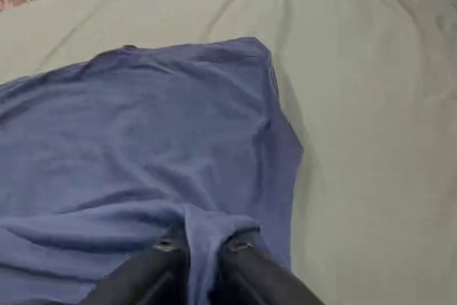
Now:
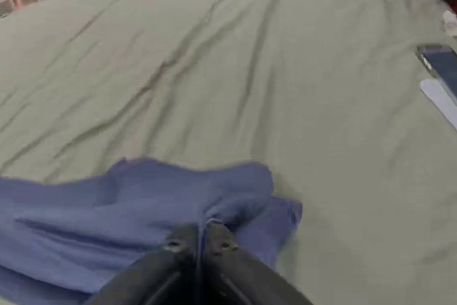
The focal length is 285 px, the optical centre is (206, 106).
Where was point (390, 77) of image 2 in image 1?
[439, 141]
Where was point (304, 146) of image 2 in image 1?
[342, 261]
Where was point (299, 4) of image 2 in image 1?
[316, 25]
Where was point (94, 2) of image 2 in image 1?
[71, 12]
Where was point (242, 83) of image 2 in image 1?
[254, 154]
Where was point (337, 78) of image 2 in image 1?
[379, 145]
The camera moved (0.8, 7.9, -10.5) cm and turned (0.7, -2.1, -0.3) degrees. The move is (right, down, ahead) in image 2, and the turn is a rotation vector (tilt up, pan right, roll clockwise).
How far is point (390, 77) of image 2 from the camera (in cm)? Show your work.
Same point in image 1: (439, 141)
Lens distortion: too large to triangulate
Depth by eye ≈ 32.8 cm
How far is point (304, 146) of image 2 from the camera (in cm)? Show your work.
Same point in image 1: (342, 261)
Lens distortion: too large to triangulate
Depth by eye ≈ 28.0 cm
